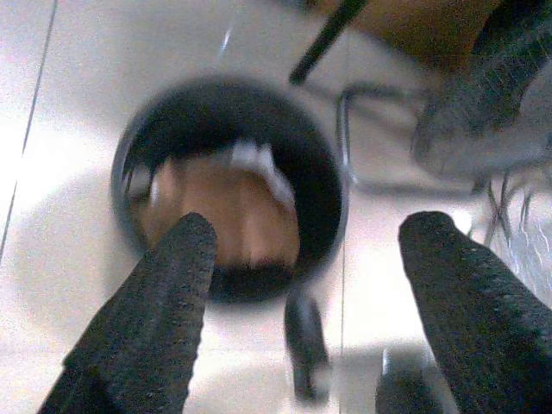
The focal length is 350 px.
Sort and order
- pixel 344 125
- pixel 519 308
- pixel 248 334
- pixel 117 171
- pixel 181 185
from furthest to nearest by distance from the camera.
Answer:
pixel 344 125 > pixel 248 334 > pixel 181 185 > pixel 117 171 > pixel 519 308

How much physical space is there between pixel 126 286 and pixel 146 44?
0.66 metres

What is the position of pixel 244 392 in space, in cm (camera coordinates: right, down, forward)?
(-5.7, 30.6, 57.5)

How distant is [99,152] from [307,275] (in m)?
0.40

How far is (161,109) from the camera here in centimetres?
36.4

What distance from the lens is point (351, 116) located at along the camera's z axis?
74.0 centimetres

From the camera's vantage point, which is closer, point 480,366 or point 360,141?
point 480,366

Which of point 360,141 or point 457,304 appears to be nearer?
point 457,304

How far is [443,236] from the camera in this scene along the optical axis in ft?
0.28

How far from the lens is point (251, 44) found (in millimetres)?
681

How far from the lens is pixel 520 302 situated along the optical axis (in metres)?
0.06

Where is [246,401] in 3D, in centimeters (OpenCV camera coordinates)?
(-5.4, 32.0, 57.3)

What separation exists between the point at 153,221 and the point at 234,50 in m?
0.38

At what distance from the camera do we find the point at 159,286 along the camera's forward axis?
68mm

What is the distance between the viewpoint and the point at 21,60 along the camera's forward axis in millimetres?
552

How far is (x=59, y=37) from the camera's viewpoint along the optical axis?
57.6cm

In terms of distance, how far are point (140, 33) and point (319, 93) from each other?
35.1cm

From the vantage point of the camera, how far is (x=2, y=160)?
1.719 ft

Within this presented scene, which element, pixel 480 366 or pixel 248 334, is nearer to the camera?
pixel 480 366

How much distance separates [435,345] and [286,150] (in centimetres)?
42.1

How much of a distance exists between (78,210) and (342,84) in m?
0.56

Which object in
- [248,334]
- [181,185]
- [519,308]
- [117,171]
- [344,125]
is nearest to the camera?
[519,308]

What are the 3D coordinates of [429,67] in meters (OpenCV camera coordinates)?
(0.375, -0.346, 0.875)
